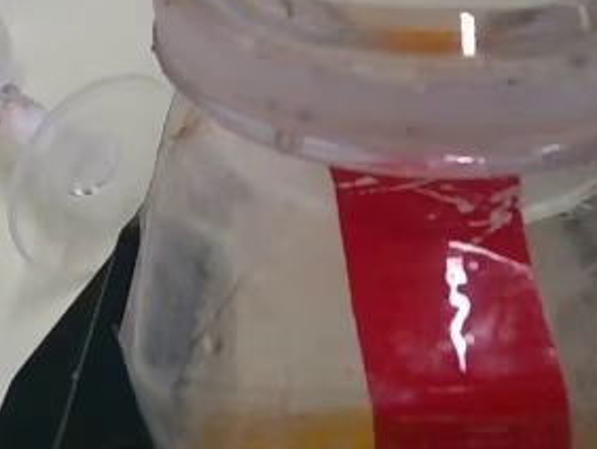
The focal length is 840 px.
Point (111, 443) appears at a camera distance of six centimetres.
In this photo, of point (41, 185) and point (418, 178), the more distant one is point (41, 185).
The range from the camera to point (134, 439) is six centimetres.
